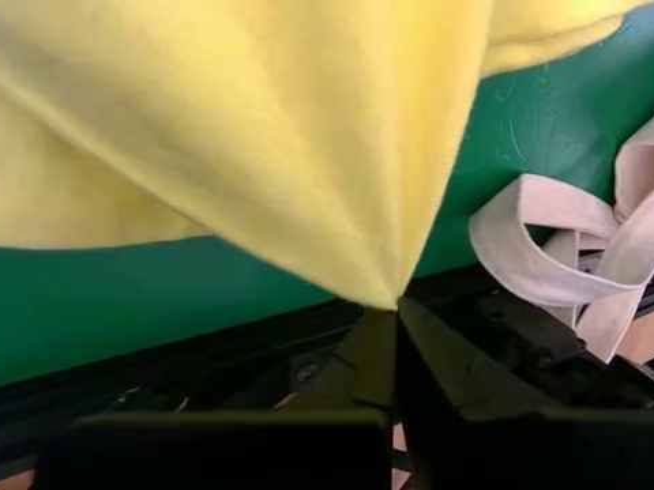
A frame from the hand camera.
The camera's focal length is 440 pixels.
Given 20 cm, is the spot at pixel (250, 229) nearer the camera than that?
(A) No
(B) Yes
(B) Yes
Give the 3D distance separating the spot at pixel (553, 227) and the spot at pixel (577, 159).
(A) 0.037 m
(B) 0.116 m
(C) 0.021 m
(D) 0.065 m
(A) 0.037 m
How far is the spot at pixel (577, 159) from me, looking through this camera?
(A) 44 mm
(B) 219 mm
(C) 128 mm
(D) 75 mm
(B) 219 mm
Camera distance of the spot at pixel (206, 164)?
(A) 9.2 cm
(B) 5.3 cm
(A) 9.2 cm
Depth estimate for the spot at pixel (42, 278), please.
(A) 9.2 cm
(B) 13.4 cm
(B) 13.4 cm
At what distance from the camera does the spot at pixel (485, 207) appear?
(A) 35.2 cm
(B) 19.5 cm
(B) 19.5 cm
